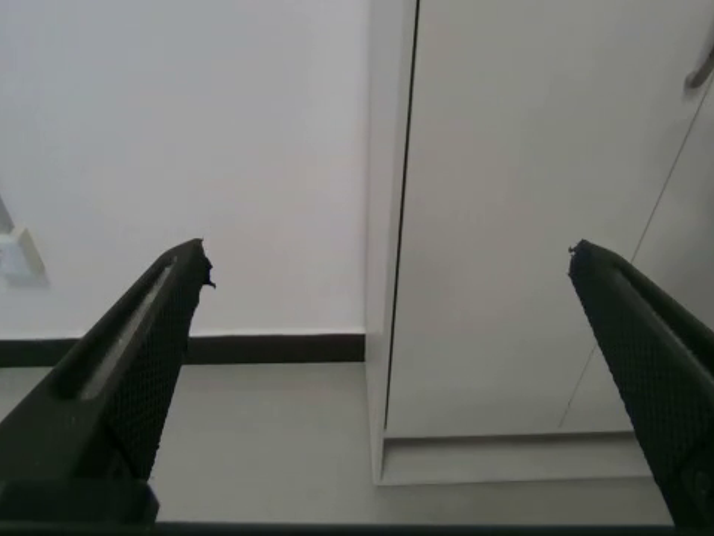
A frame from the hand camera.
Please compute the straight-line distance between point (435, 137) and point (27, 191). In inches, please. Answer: around 20.8 inches
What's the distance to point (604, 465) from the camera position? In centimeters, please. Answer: around 68.5 centimeters
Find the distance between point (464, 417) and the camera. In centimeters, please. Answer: around 55.9 centimeters
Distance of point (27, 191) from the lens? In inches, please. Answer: around 23.4 inches
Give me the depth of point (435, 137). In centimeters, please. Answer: around 34.5 centimeters
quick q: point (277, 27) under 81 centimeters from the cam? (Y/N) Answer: Y
